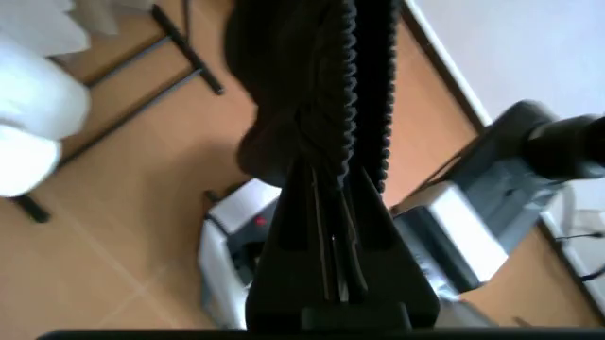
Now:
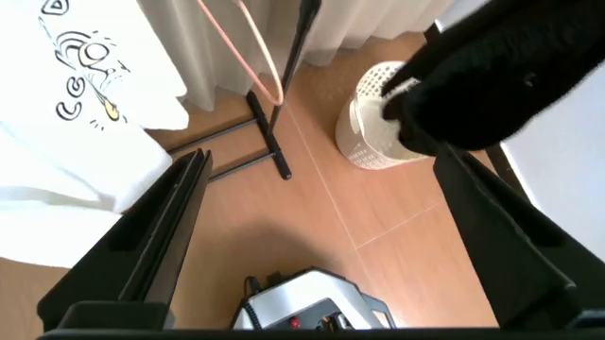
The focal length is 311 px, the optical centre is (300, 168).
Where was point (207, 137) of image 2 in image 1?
[120, 65]
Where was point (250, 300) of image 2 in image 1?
[212, 211]
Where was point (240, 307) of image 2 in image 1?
[203, 220]
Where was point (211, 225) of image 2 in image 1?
[154, 157]
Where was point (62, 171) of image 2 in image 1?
out of view
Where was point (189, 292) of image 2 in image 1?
[152, 225]
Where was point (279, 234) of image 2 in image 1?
[226, 150]
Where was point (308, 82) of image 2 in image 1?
out of view
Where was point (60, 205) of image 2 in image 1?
out of view
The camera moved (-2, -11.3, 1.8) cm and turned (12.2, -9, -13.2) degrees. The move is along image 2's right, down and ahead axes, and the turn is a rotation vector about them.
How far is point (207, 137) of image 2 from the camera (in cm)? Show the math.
In image 1: (120, 65)
Lens distortion: small
With the camera's turn undone = (120, 65) rotated by (-12.2, 9, 13.2) degrees = (205, 110)
Shift in y = 110 - 137 = -27 px
Pixels from centre = 110 - 168 = -58 px
Depth = (focal length * move down - pixels from centre * move ahead) / shift = (311 * (-11.3) - (-58) * 1.8) / (-27) = (-3514.3 - (-104.4)) / (-27) = -3409.9 / (-27) = 126.3 cm
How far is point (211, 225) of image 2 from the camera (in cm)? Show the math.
In image 1: (154, 157)
Lens distortion: small
With the camera's turn undone = (154, 157) rotated by (-12.2, 9, 13.2) degrees = (208, 196)
Shift in y = 196 - 225 = -29 px
Pixels from centre = 196 - 168 = 28 px
Depth = (focal length * move down - pixels from centre * move ahead) / shift = (311 * (-11.3) - 28 * 1.8) / (-29) = (-3514.3 - 50.4) / (-29) = -3564.7 / (-29) = 122.9 cm
